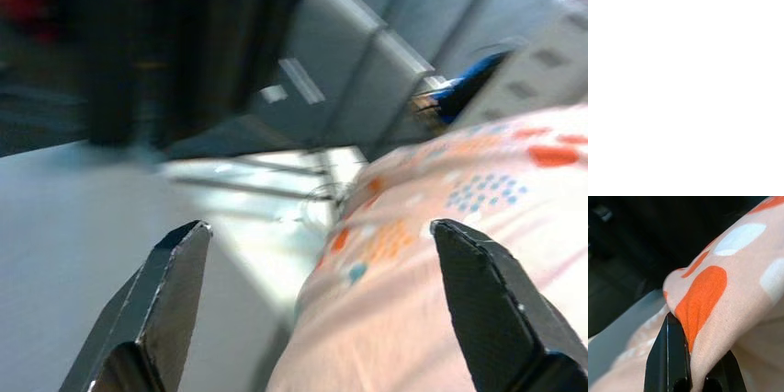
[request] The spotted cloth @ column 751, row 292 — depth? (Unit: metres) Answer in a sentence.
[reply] That's 0.065 meters.
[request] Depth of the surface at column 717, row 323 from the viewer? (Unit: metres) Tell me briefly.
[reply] About 0.066 meters from the camera.
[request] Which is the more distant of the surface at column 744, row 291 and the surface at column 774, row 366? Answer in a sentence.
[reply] That's the surface at column 774, row 366.
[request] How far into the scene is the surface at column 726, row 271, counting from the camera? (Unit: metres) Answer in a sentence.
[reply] The surface at column 726, row 271 sits about 0.075 meters away.
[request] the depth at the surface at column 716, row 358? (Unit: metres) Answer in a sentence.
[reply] The camera is 0.065 meters from the surface at column 716, row 358.
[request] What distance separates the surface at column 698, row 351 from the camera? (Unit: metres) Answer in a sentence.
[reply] The surface at column 698, row 351 sits about 0.066 meters away.
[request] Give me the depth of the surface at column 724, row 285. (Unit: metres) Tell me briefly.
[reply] Roughly 0.072 meters.
